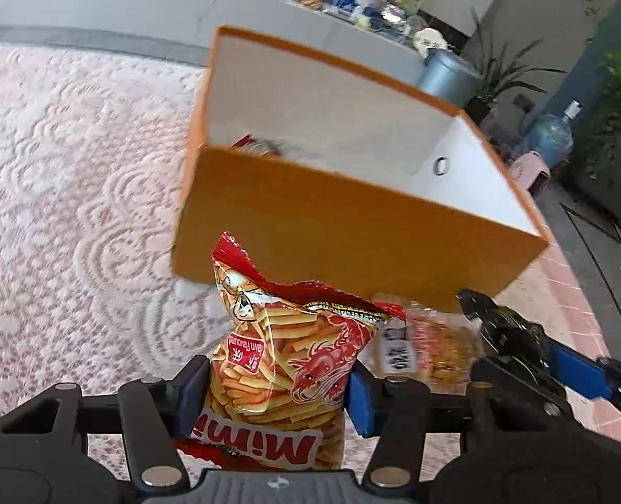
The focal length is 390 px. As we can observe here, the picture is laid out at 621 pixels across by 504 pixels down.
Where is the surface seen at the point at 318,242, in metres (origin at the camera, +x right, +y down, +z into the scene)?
(0.005, -0.006, 0.250)

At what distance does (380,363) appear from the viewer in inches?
11.11

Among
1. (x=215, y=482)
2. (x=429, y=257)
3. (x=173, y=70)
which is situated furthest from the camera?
(x=173, y=70)

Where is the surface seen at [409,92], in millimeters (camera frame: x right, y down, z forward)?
(111, -176, 395)

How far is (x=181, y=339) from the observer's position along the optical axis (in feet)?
0.776

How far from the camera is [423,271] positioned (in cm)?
29.1

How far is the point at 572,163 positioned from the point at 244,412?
3012 millimetres

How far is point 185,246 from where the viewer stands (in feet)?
0.778

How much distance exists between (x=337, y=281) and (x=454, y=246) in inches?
3.60

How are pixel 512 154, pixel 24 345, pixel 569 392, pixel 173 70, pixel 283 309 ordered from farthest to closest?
pixel 512 154 > pixel 173 70 > pixel 569 392 > pixel 24 345 > pixel 283 309

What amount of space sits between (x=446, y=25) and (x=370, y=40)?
558 mm

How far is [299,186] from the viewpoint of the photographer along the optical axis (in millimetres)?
210

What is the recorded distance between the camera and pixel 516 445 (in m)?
0.062

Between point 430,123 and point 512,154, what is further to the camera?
point 512,154

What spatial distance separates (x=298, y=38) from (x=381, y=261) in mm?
1512

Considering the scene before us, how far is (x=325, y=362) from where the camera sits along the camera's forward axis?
4.82 inches

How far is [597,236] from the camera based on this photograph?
2.165 metres

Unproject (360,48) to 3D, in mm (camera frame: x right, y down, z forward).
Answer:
(232, -887, 1528)

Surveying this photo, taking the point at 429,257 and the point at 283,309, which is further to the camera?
the point at 429,257

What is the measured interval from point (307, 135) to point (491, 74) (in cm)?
187.1

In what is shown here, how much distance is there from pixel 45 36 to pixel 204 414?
1.753 meters

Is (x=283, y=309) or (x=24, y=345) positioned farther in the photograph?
(x=24, y=345)

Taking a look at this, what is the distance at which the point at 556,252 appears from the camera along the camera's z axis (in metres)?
0.580
